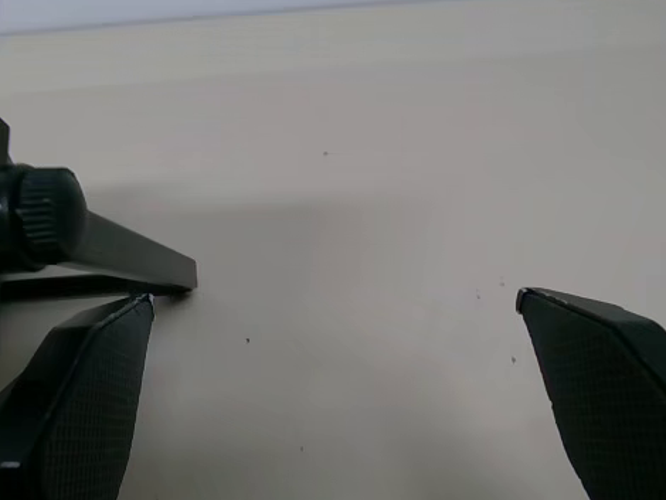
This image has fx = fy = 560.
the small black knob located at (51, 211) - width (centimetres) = 1.1
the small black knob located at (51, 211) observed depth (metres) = 0.081
